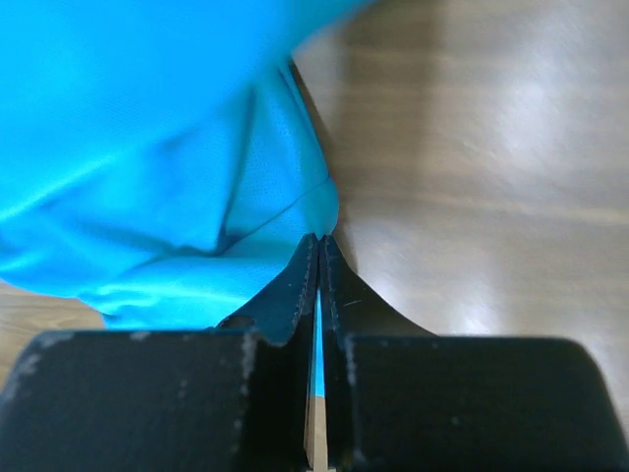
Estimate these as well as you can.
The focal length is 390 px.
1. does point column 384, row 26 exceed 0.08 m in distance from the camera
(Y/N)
Y
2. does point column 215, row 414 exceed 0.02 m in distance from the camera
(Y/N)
Y
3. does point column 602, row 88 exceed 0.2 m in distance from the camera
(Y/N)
N
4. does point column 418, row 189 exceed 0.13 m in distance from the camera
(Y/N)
Y
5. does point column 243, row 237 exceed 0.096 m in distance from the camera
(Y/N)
Y
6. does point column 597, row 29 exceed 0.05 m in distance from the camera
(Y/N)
Y
